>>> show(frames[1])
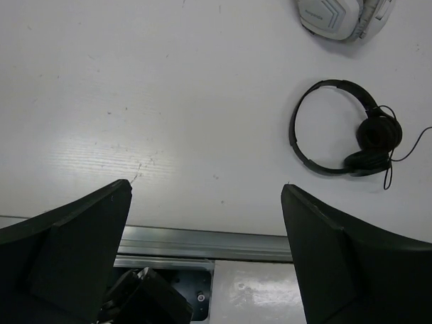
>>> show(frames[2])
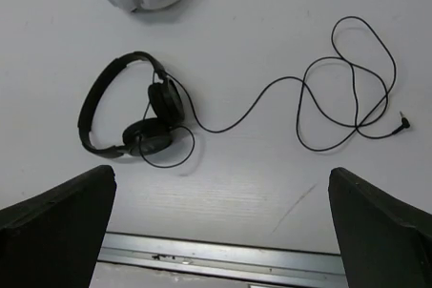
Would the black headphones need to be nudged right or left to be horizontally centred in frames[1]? left
